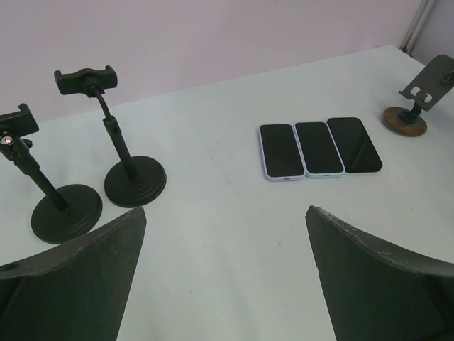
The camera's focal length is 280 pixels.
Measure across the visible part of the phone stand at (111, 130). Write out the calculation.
Real size ≈ 22.9 cm
Opposite edges: (84, 69), (145, 203)
Size in the image = √((145 − 84)² + (203 − 69)²) = 147 px
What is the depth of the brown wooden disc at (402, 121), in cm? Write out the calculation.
Real size ≈ 9.2 cm
Opposite edges: (384, 112), (424, 132)
Size in the image = √((424 − 384)² + (132 − 112)²) = 45 px
Distance = focal length × real size / size in the image = 280 × 9.2 / 45 = 57.2 cm
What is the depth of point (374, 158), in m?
0.543
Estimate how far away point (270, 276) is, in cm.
40.9
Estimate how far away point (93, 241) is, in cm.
9.4
